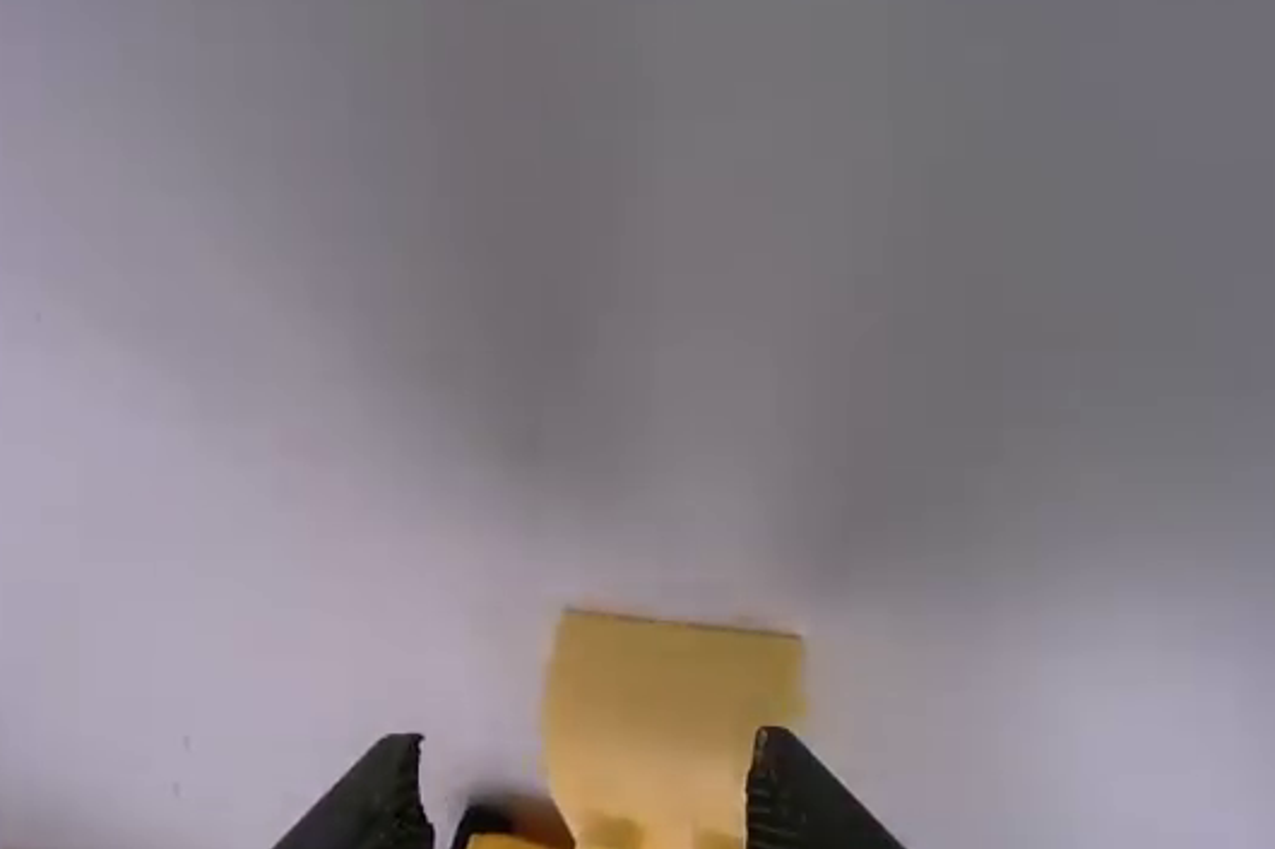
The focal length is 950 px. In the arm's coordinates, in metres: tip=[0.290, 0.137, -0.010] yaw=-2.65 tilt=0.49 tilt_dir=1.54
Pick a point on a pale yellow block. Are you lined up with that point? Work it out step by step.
Pale yellow block: at (657, 705)
Spot straight below the gripper: (647, 563)
Error right in the picture ~ 0.004 m
Error up in the picture ~ -0.014 m
Picture right, in the arm's axes = (cos(yaw), sin(yaw)) = (cos(-2.65), sin(-2.65)) = (-0.882, -0.472)
Picture up, in the arm's axes = (-sin(yaw), cos(yaw)) = (0.472, -0.882)
Move = error right * picture right + error up * picture up = 0.004 * (-0.882, -0.472) + (-0.014) * (0.472, -0.882) = (-0.010, 0.010) m
Goal = tip + move = (0.290, 0.137) + (-0.010, 0.010) = (0.280, 0.147) m
Length of the move = sqrt((-0.010)**2 + 0.010**2) = 0.014 m
Lined up (within 0.02 m)? 0.014 < 0.02, so yes
